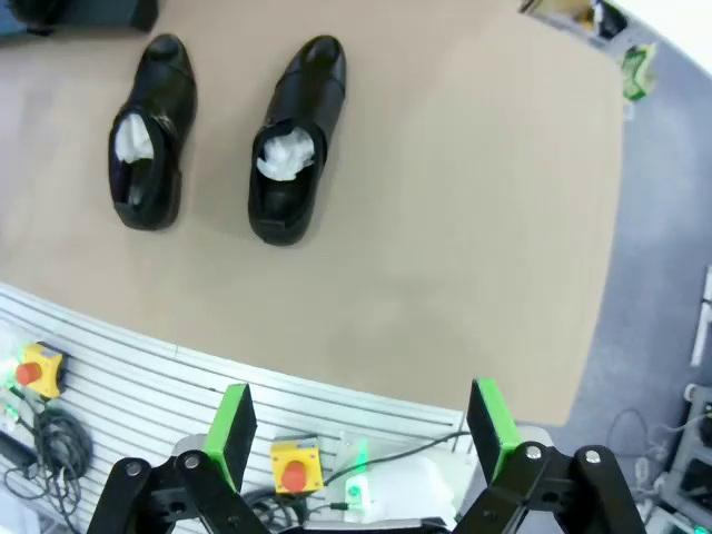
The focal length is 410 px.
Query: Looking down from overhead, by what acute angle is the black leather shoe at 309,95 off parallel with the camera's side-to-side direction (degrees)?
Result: 78
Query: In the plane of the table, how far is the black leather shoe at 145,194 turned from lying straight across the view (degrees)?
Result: 89
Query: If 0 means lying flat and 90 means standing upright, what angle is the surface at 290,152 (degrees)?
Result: 25
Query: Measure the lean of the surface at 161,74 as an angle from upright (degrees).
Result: 61
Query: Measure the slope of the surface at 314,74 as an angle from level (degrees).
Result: 22
